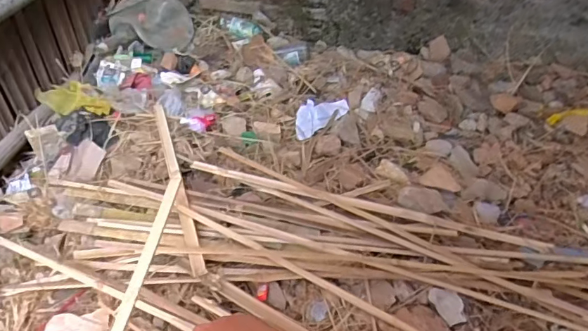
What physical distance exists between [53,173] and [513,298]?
1.031 meters

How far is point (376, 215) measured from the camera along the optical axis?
99.4 cm

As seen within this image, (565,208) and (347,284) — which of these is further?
(565,208)

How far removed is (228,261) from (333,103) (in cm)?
60.1

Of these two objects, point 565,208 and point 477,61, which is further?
point 477,61

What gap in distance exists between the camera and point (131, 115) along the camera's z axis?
1.220 m

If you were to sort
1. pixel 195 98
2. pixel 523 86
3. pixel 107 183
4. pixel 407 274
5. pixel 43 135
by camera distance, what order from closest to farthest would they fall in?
pixel 407 274 < pixel 107 183 < pixel 43 135 < pixel 195 98 < pixel 523 86

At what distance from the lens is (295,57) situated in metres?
1.454

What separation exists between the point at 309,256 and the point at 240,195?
23.5 cm

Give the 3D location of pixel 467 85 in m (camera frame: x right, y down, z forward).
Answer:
(0.522, -0.240, 1.389)

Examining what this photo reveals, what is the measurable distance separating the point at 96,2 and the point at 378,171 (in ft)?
3.407

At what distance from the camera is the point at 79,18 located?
137.6 cm

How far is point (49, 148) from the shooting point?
1.131m

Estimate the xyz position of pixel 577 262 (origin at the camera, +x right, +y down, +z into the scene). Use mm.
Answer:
(590, 201, 962)

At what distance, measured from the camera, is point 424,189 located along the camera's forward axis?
3.324 feet

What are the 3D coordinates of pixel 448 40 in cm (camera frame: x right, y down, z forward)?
(50.7, -41.0, 151.6)

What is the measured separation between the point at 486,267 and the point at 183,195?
62.9 cm

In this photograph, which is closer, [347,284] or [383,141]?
[347,284]

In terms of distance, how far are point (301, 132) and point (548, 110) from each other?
30.67 inches

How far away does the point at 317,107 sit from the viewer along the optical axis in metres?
1.290

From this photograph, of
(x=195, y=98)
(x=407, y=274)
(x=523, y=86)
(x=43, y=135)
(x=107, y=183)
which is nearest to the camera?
(x=407, y=274)

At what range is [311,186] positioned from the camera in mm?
1093

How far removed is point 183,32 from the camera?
1.507 m
